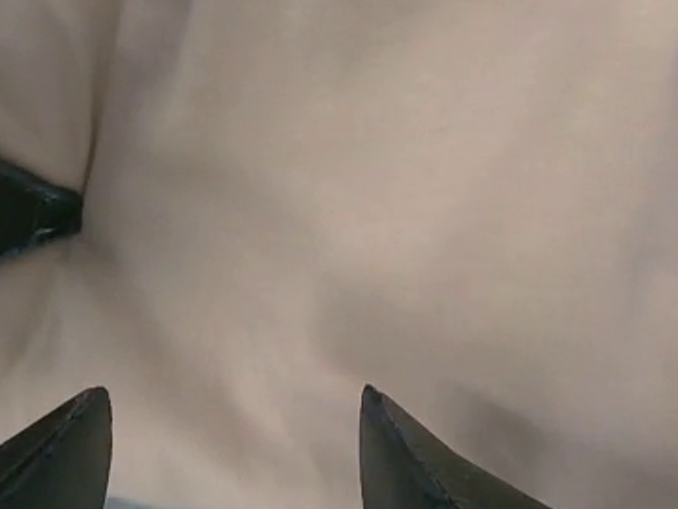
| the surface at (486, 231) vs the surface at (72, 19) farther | The surface at (72, 19). |
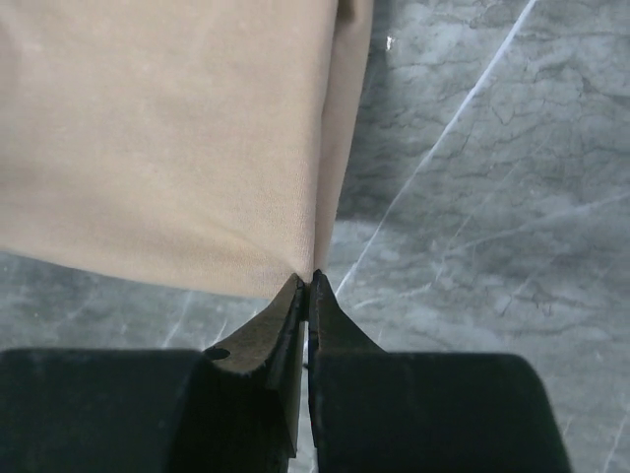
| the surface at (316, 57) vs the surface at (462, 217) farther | The surface at (462, 217). |
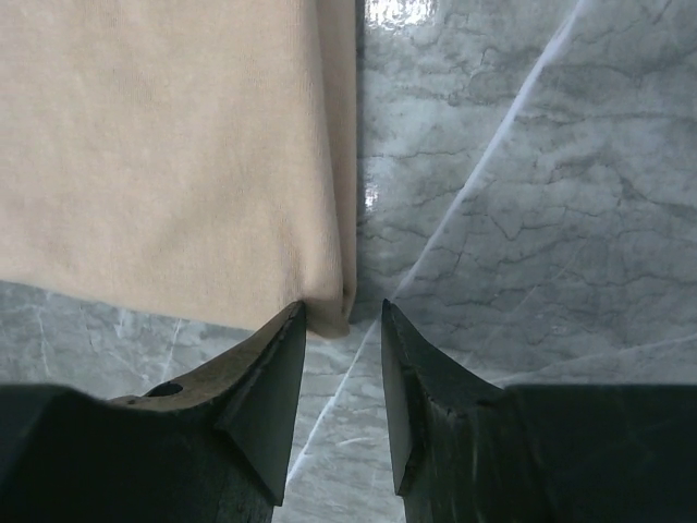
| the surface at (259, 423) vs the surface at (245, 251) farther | The surface at (245, 251). |
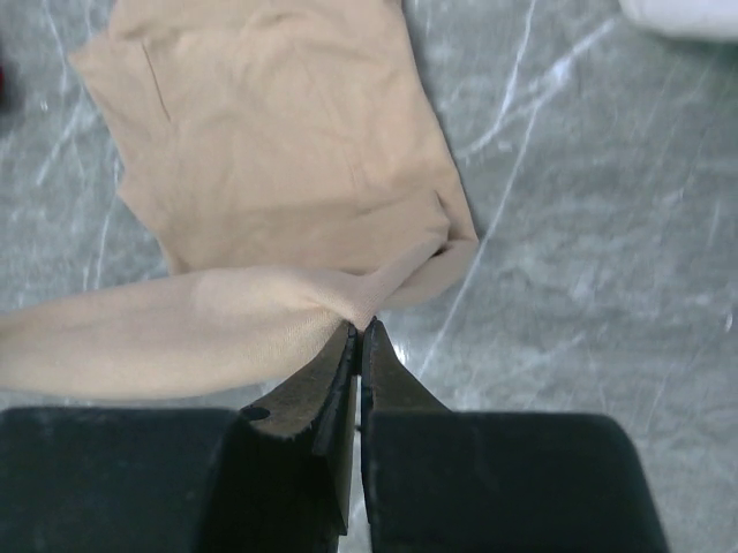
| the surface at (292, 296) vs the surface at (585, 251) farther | The surface at (585, 251). |
